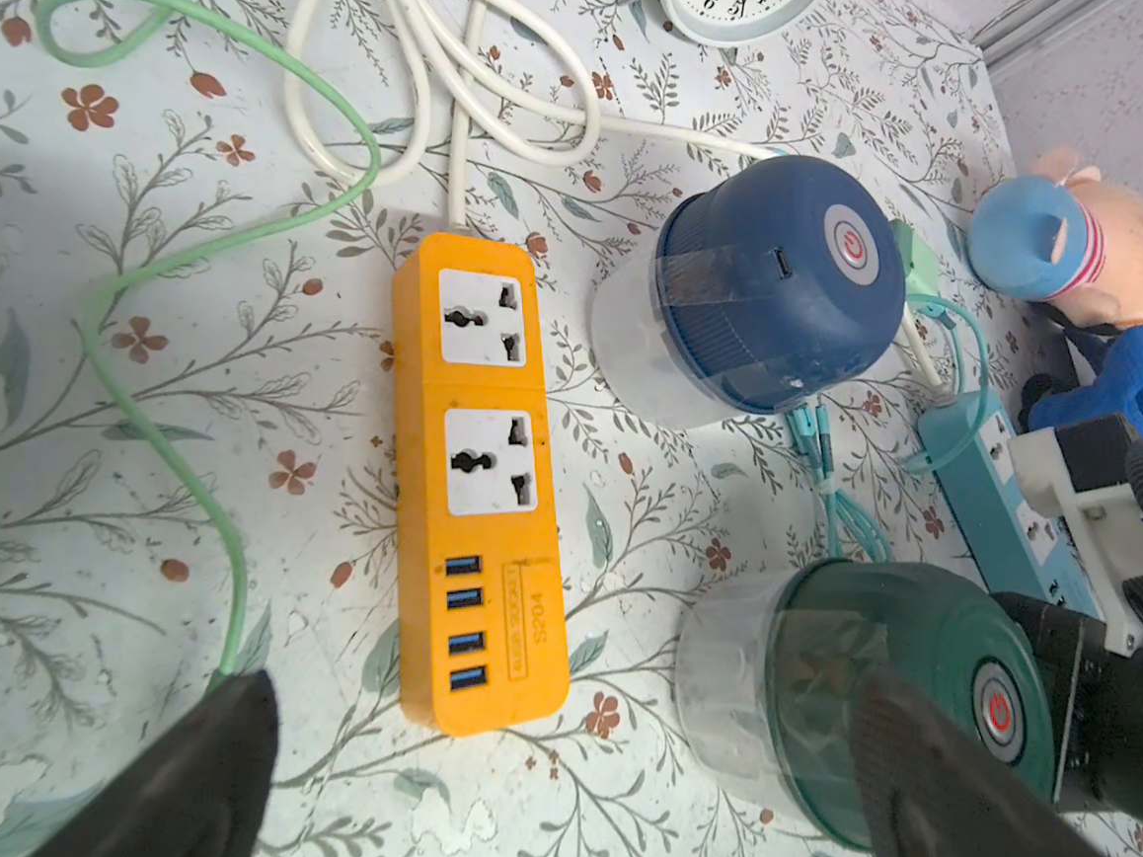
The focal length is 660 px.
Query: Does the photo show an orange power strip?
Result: yep
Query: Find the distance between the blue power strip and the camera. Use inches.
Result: 15.3 inches from the camera.
